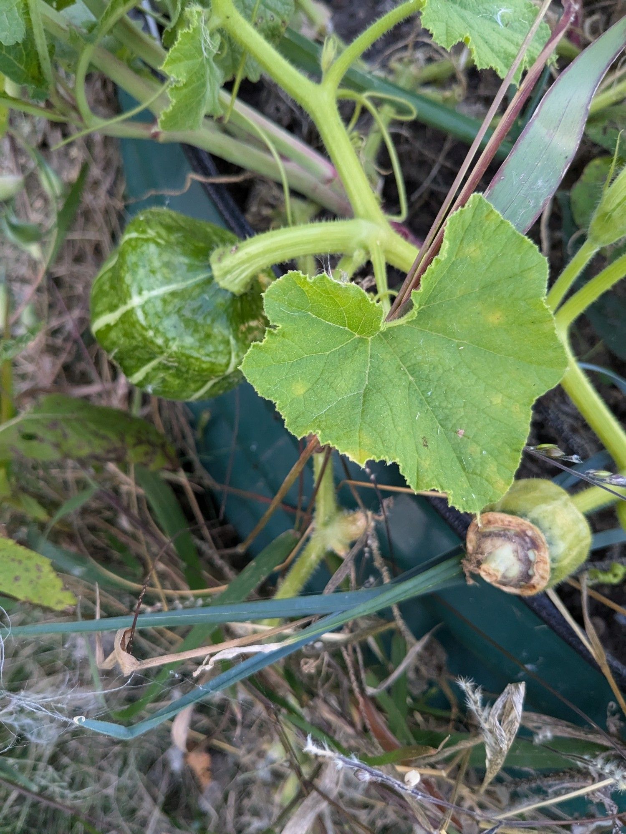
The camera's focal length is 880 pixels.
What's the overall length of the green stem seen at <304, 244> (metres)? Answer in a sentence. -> In real life, the green stem seen at <304, 244> is about 0.101 m long.
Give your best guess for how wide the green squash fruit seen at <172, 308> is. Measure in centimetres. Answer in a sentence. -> To fit around the green squash fruit seen at <172, 308>, the fingers should spread 9.7 cm.
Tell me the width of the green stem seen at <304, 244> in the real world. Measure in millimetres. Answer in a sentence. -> The green stem seen at <304, 244> measures 15 mm across.
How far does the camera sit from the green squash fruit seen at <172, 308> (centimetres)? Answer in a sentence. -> Seen from the camera, the green squash fruit seen at <172, 308> lies at a depth of 48.5 cm.
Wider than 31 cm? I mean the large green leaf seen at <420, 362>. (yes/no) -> No
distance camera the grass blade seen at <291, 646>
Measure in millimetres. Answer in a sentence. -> From the lens, the grass blade seen at <291, 646> is about 442 mm away.
